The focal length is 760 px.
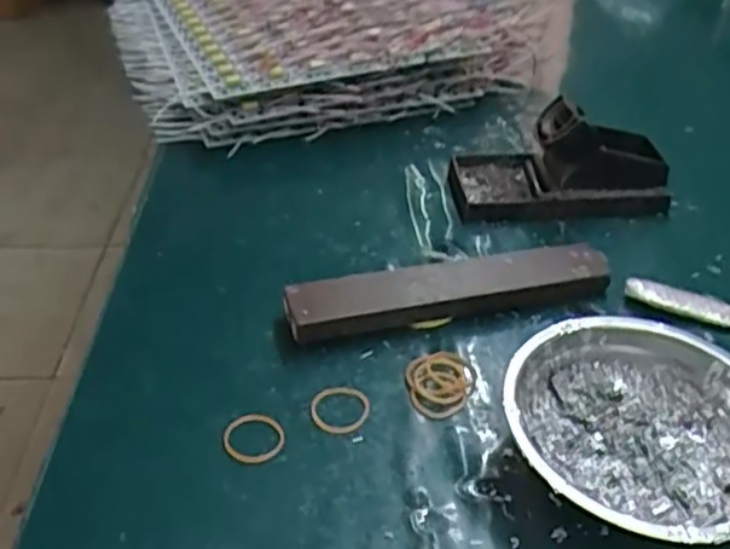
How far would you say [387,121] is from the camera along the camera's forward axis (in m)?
0.646

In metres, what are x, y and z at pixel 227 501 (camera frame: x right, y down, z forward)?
(-0.065, 0.107, 0.359)

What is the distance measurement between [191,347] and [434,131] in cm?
30.2

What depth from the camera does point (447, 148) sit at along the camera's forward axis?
0.615 meters

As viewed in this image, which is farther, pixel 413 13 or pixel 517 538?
pixel 413 13

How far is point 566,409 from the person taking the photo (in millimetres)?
391

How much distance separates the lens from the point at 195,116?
23.87 inches

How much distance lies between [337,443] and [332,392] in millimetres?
32

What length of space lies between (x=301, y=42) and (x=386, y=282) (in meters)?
0.266

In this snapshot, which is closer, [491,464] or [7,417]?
[491,464]

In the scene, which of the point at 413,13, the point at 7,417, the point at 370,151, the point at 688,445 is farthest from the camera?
the point at 7,417

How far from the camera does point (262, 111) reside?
1.946ft

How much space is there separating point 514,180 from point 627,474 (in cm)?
26.5

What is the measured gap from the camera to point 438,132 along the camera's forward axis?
62.2 cm

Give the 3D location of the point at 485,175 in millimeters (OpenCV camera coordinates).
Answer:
(91, -75, 575)

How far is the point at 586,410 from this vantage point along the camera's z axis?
15.39 inches

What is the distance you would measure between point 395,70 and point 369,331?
272 millimetres

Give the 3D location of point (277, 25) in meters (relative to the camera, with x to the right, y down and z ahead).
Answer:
(-0.077, -0.218, 0.664)

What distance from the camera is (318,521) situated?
34.9 centimetres

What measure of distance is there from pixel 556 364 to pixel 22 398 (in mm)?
1202

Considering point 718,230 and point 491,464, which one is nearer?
point 491,464

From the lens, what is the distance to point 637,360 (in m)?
0.401

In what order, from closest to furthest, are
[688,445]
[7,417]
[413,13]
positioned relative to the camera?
[688,445]
[413,13]
[7,417]
